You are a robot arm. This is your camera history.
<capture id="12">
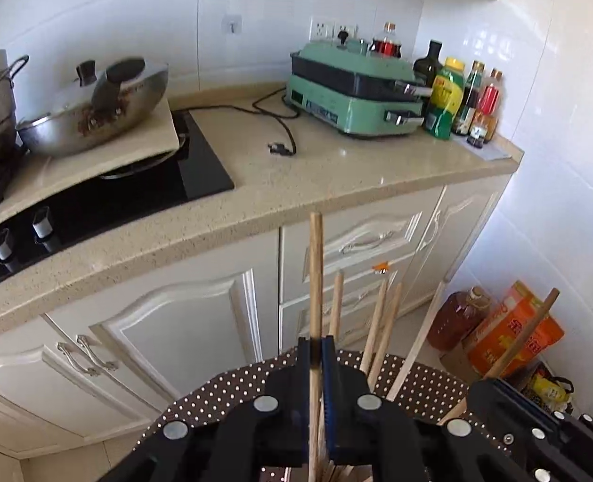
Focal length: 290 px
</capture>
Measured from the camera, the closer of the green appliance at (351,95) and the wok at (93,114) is the wok.
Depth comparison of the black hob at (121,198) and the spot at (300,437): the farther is the black hob at (121,198).
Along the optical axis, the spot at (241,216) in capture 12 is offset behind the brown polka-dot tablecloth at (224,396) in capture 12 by 3.7 inches.
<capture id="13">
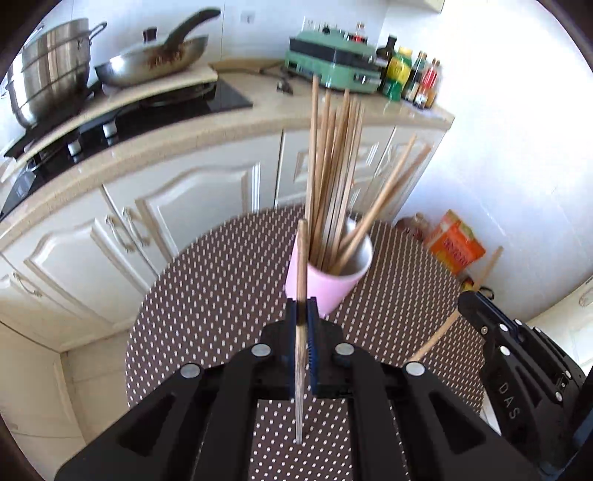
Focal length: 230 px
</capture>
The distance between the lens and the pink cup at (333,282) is 8.0 inches.
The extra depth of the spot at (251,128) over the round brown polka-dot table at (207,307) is 4.9 inches.
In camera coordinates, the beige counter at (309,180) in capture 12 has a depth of 18.4 inches.
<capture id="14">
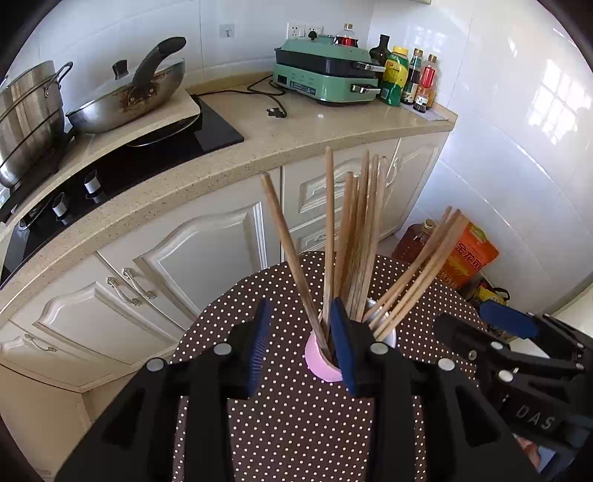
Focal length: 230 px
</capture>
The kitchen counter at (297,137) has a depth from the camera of 16.8 inches.
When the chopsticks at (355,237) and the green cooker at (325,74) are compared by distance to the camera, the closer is the chopsticks.
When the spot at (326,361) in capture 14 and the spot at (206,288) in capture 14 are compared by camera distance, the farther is the spot at (206,288) in capture 14.
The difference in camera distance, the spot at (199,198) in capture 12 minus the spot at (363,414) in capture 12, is 13.6 inches.
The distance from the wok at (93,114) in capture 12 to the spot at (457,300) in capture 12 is 46.3 inches.
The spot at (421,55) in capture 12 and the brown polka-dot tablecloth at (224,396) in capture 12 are 48.5 inches apart.
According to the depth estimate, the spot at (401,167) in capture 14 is 28.0 inches from the camera.
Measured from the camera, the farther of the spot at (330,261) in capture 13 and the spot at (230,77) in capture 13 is the spot at (230,77) in capture 13.
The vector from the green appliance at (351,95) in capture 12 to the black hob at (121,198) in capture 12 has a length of 18.5 inches.
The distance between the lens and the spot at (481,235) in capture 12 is 36.0 inches.
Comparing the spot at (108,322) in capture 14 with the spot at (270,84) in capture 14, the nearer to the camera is the spot at (108,322) in capture 14.
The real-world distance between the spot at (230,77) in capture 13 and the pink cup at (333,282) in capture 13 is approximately 29.6 inches.
